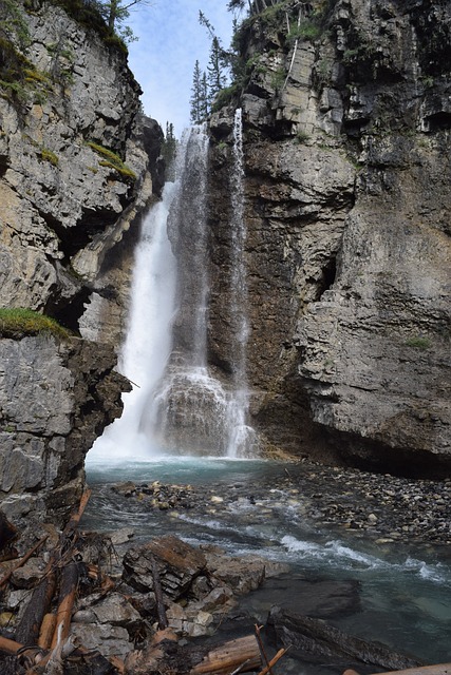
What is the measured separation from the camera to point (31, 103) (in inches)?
458

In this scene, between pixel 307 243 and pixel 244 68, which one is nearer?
pixel 307 243

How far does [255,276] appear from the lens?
24484 mm

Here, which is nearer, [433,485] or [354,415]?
[433,485]

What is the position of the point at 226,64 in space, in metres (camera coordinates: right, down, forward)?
(0.10, -25.09, 44.81)

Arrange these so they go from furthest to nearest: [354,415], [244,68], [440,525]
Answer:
[244,68] → [354,415] → [440,525]

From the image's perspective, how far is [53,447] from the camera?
9.03m

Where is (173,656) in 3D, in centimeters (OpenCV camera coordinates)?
(-50, 311, 475)

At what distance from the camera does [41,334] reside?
30.1 ft

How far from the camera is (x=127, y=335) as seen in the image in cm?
3106

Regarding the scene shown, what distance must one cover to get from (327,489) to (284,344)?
32.3 feet

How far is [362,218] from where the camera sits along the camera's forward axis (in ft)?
69.2

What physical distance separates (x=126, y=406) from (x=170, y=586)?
1959 centimetres

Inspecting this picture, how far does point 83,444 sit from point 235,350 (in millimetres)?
14359

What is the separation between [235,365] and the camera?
79.6 feet

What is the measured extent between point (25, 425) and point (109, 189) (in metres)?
7.09

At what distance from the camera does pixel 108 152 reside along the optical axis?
13.5 meters

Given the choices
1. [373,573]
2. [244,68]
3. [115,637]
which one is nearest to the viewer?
[115,637]

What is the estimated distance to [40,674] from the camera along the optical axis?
4.10 metres

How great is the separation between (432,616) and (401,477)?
10835 millimetres

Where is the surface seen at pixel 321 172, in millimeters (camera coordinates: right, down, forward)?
(4499, -7737, 22828)

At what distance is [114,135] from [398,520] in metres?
12.7

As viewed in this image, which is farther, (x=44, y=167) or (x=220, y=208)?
(x=220, y=208)
